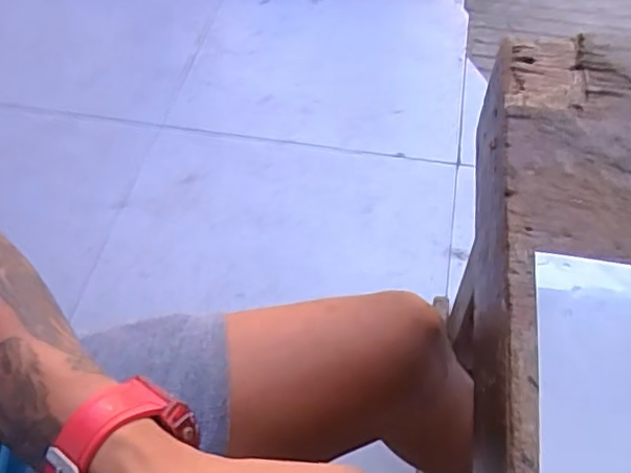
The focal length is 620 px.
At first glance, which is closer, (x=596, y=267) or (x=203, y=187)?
(x=596, y=267)

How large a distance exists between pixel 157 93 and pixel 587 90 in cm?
115.3

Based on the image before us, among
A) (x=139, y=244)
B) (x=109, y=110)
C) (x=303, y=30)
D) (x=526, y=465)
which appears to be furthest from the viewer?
(x=303, y=30)

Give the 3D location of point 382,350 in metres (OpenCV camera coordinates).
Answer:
(0.051, 0.085, 0.465)

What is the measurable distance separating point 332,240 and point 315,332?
0.671m

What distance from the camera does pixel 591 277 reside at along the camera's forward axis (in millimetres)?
317

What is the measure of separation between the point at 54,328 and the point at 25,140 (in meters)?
1.185

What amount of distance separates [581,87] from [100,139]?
3.708ft

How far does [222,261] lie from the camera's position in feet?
3.652

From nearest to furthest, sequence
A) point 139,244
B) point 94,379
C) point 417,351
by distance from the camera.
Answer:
point 94,379
point 417,351
point 139,244

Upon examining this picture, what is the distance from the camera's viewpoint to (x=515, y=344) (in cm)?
30.0

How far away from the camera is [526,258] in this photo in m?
0.324

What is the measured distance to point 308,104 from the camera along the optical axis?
1320mm

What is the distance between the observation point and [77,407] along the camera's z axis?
284 mm

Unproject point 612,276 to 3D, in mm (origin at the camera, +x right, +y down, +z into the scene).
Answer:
(157, 21, 317)

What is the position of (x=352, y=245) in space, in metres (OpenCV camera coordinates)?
(0.069, 0.015, 1.119)

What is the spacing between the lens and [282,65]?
4.633ft

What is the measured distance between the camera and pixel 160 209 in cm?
114.9

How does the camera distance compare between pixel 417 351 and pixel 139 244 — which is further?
pixel 139 244

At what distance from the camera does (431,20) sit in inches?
57.75

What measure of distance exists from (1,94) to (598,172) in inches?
55.71

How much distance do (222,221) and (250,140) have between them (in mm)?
226

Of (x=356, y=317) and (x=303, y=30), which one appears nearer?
(x=356, y=317)
